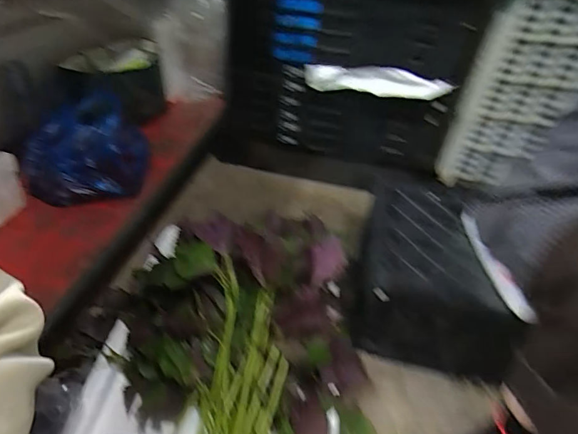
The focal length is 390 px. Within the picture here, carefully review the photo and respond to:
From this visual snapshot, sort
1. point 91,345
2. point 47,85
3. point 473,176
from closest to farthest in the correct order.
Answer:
point 91,345, point 47,85, point 473,176

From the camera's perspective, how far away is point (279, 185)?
1299mm

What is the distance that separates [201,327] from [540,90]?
0.918 metres

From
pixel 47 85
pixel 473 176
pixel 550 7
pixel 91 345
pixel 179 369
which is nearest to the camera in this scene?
pixel 179 369

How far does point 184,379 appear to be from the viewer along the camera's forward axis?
2.132 feet

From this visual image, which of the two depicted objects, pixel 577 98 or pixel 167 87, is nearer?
pixel 577 98

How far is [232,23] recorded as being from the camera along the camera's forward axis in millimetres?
1022

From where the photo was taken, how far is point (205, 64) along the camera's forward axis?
1105 millimetres

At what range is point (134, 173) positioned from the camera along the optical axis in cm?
76.9

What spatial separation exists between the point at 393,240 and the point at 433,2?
1.836ft

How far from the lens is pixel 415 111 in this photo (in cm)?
108.5

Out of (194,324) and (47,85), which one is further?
(47,85)

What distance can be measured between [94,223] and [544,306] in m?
0.772

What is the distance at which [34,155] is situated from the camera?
74.1 centimetres

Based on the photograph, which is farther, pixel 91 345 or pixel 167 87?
pixel 167 87

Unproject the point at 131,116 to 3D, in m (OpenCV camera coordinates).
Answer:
(-0.396, -0.252, 0.936)

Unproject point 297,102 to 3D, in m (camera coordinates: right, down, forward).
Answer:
(0.019, -0.321, 1.109)

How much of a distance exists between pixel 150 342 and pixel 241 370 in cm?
17.3

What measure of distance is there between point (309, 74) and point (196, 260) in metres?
0.627

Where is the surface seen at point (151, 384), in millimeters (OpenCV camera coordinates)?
(-260, 318, 704)

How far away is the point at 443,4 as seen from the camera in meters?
0.964

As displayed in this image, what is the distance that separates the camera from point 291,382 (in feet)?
2.290

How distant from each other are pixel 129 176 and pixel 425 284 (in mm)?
615
